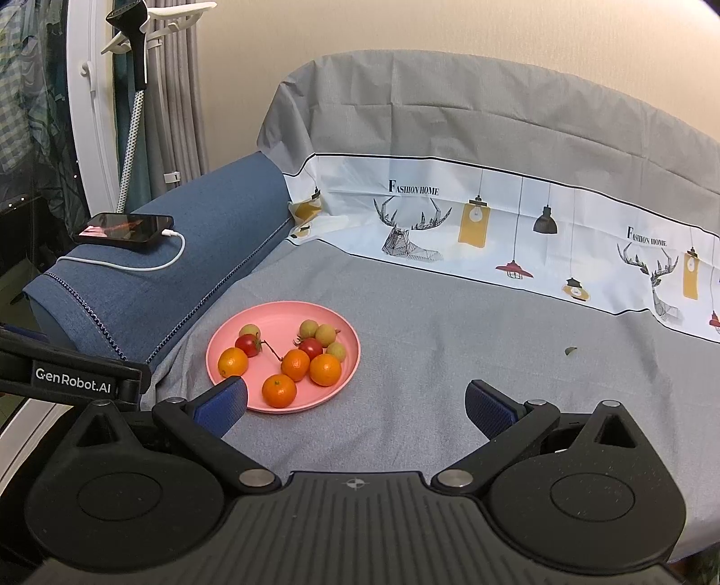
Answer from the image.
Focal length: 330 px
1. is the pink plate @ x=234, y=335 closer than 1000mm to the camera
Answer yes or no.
yes
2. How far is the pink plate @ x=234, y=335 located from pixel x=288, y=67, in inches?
Best guess: 32.8in.
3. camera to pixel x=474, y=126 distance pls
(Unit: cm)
The depth is 63.4cm.
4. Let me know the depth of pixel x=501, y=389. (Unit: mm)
Looks like 398mm.
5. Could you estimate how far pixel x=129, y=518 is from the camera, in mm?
The camera is 38mm from pixel x=129, y=518.
